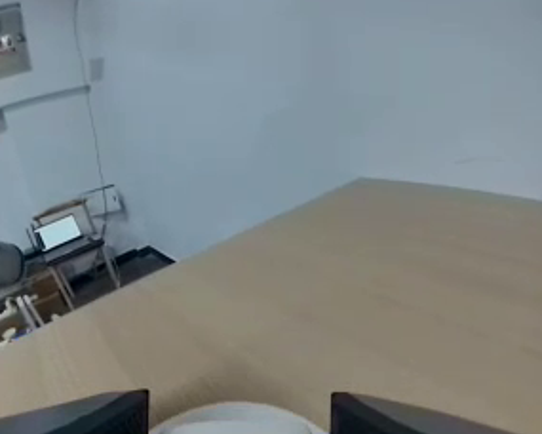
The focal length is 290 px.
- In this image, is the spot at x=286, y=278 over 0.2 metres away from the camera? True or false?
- true
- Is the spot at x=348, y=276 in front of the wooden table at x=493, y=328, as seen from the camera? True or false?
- false
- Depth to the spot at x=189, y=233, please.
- About 1.414 metres.
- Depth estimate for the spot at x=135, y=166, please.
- I'd estimate 1.625 metres.
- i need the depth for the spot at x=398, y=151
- That's 0.610 metres.
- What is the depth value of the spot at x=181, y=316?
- The spot at x=181, y=316 sits about 0.275 metres away.
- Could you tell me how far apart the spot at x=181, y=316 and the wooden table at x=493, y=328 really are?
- I'd say 0.291 metres.
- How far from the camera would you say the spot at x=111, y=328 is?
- Somewhere near 0.263 metres.
